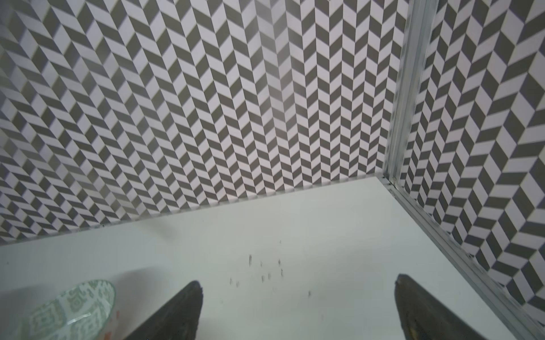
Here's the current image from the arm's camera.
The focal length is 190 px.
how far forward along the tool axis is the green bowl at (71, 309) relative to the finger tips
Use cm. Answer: 9.0 centimetres
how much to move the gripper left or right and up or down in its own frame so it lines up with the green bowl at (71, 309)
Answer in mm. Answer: Left 289 millimetres; down 174 millimetres
